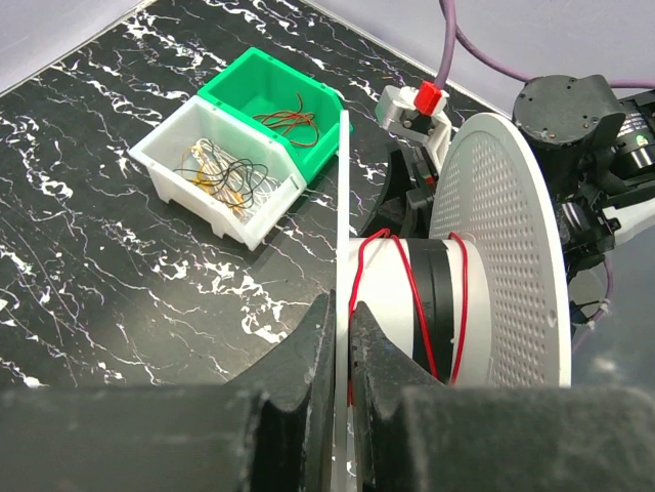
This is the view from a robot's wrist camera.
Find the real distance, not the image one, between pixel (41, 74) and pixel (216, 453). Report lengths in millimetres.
814 millimetres

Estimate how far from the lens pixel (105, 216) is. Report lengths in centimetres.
58.0 centimetres

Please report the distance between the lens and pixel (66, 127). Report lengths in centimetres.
63.6 centimetres

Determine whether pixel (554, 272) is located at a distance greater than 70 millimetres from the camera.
Yes

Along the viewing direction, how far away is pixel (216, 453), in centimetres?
3.1 centimetres

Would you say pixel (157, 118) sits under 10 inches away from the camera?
No

